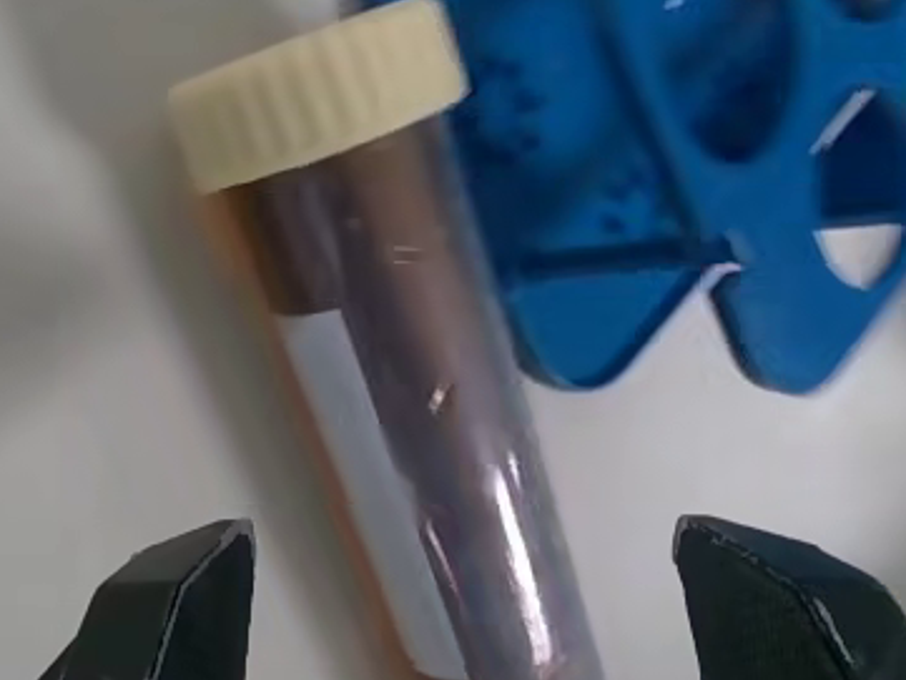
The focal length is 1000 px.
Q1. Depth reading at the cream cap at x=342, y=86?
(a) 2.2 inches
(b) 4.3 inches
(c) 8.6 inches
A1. b

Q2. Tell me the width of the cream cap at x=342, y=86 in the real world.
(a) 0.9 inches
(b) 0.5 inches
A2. b

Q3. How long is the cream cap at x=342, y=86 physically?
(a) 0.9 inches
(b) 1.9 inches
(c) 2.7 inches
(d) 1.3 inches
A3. d

